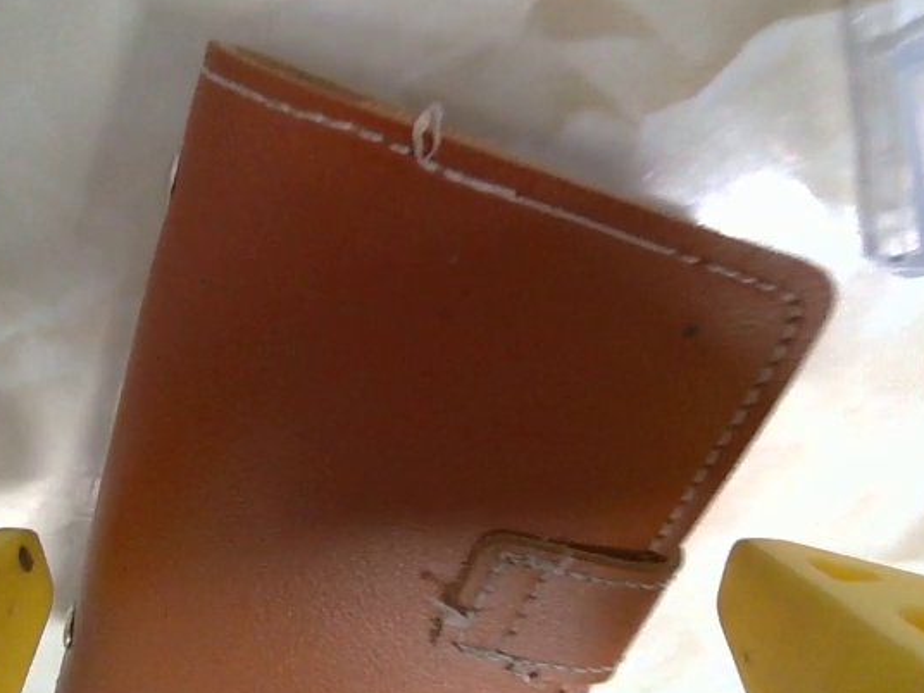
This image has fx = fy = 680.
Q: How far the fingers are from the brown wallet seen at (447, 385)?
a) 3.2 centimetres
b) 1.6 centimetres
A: a
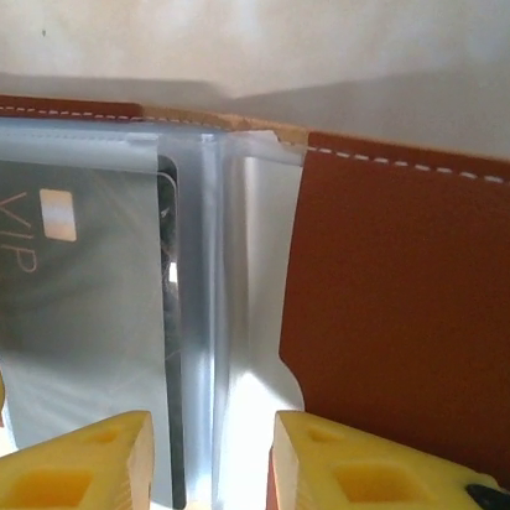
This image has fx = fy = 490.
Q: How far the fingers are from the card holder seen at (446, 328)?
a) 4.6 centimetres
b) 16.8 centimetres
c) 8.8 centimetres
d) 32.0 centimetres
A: a
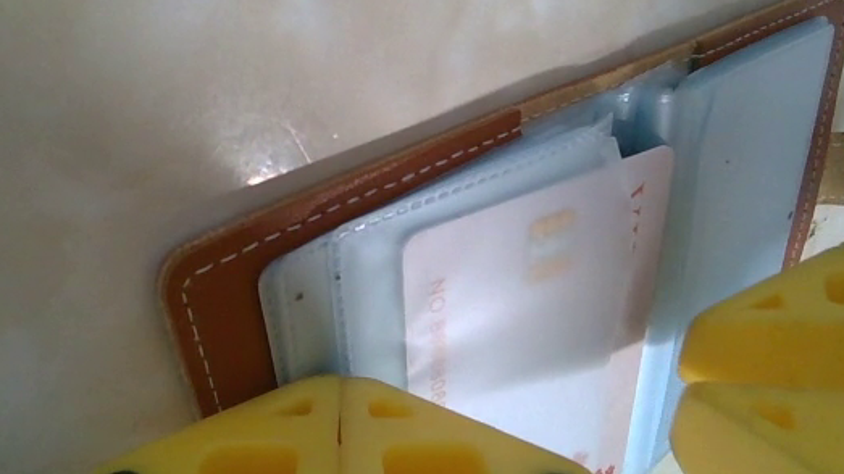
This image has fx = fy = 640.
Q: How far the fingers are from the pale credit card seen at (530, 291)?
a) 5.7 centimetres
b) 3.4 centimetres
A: b
